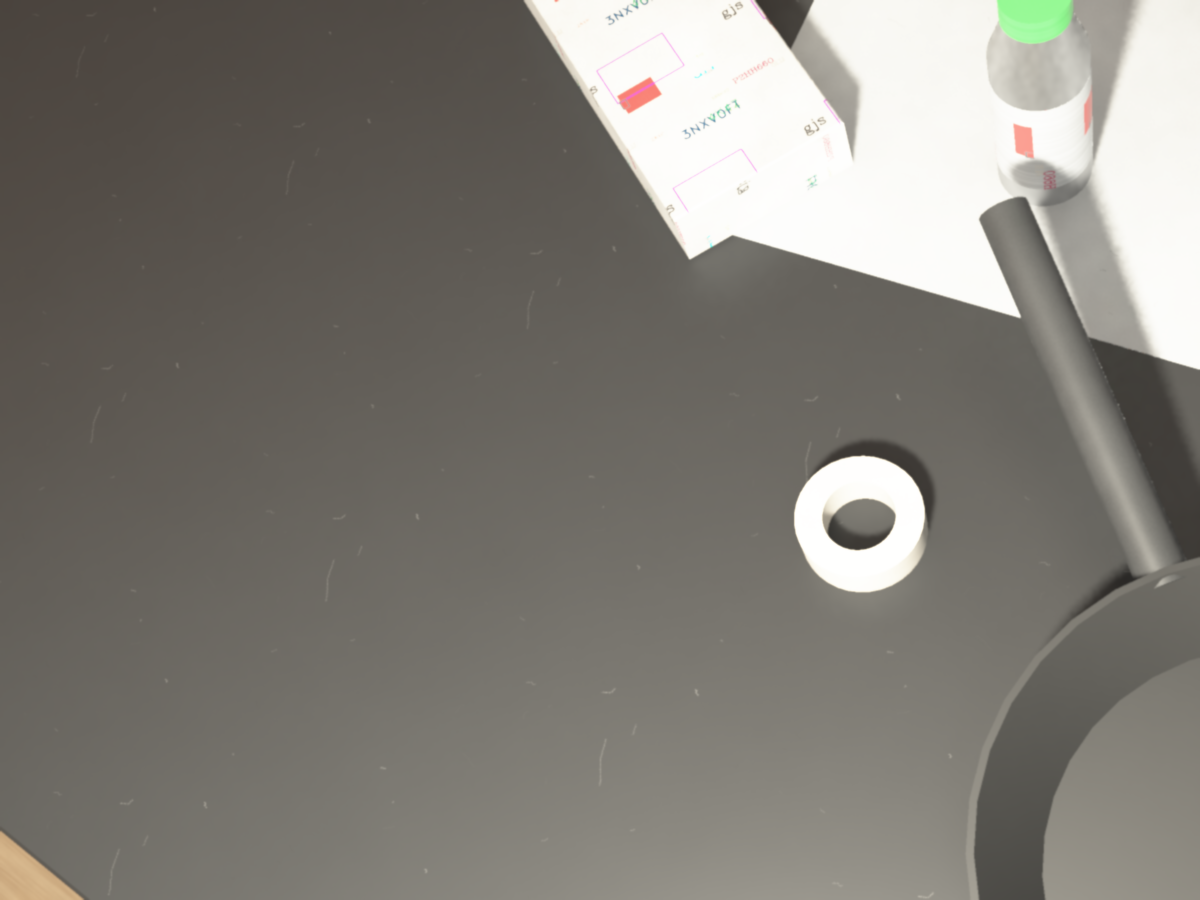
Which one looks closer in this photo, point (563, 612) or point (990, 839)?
point (990, 839)

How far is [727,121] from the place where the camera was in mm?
891

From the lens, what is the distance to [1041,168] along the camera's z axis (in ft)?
2.78

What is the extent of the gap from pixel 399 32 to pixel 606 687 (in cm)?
38.4

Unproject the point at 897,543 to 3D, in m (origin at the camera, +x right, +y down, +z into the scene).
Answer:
(0.126, 0.039, 0.807)

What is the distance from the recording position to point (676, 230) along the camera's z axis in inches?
35.14

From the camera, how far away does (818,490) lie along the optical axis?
82.5 cm

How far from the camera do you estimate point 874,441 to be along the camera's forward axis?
84.9cm

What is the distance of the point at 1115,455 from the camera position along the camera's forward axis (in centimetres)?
76.3

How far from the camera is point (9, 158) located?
3.407ft

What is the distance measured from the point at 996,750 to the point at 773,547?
14.7 centimetres

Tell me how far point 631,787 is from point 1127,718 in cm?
20.6

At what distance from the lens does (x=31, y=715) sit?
0.90 metres

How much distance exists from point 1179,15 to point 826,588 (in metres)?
0.33

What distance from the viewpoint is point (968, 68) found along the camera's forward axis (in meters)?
0.92

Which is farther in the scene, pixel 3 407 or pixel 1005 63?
pixel 3 407

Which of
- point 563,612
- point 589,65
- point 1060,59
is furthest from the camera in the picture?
point 589,65

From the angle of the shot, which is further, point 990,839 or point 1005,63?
point 1005,63

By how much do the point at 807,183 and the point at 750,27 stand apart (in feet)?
0.26

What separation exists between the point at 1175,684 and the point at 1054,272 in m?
0.17

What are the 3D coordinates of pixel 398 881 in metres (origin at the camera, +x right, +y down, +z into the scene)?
(-0.086, 0.185, 0.820)

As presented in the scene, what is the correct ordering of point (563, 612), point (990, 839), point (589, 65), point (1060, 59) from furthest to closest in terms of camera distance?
point (589, 65), point (563, 612), point (1060, 59), point (990, 839)

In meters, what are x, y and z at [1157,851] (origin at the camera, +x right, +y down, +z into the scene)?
(0.218, 0.157, 0.746)
